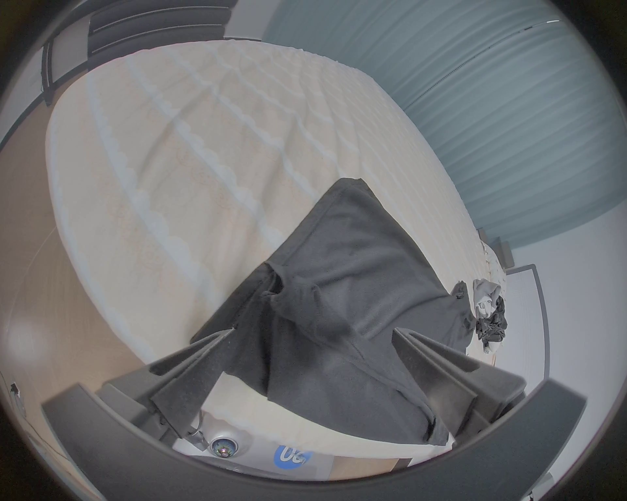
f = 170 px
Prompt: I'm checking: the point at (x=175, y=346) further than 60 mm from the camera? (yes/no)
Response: yes

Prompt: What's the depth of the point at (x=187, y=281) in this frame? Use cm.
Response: 11.1

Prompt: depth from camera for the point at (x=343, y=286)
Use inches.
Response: 7.0

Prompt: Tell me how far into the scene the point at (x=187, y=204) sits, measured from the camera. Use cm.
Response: 12.4

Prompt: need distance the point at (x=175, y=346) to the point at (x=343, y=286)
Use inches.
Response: 6.4

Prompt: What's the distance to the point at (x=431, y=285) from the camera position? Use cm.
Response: 28.4

